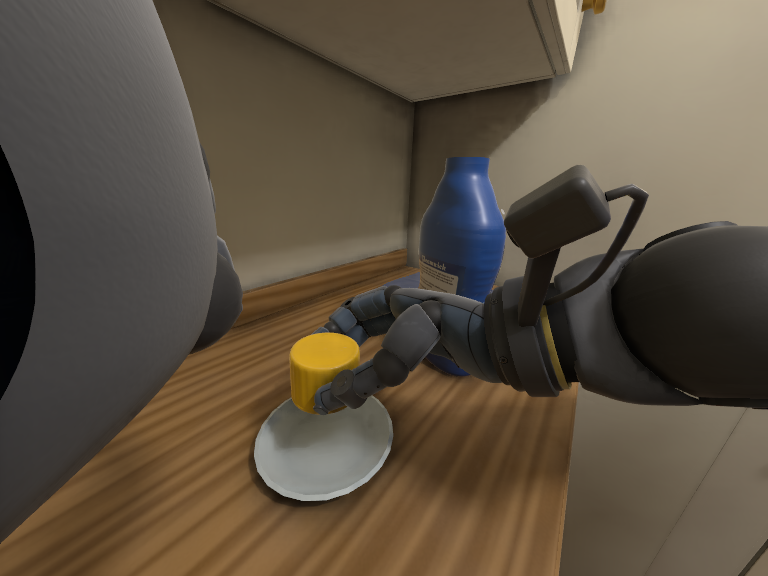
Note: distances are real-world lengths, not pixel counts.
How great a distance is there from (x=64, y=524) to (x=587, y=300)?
0.332 meters

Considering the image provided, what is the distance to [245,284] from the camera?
42.4cm

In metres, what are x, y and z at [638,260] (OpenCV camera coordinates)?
(0.113, -0.012, 0.121)

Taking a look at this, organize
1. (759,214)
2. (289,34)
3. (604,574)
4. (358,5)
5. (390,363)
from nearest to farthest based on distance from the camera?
(390,363), (358,5), (289,34), (759,214), (604,574)

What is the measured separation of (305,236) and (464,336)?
1.339ft

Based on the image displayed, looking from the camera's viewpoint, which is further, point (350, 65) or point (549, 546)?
point (350, 65)

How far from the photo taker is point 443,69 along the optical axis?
0.468m

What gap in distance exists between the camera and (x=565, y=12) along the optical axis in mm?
346

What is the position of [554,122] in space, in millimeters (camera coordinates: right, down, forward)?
(322, -312, 514)

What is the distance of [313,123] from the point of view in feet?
1.492

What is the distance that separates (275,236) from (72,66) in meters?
0.466

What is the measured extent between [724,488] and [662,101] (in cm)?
69.4

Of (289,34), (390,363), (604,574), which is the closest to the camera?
(390,363)

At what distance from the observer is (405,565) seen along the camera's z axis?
15.8 cm

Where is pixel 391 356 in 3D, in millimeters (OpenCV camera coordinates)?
(4, 39, 157)

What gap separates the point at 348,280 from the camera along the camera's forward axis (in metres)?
0.594

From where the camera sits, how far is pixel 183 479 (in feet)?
0.657

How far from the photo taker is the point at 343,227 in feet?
1.853

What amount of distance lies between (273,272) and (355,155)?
0.286m

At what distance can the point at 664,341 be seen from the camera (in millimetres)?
104

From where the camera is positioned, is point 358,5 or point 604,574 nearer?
point 358,5

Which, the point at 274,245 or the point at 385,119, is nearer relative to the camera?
the point at 274,245

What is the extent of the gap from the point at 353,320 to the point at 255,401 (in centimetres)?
14.2
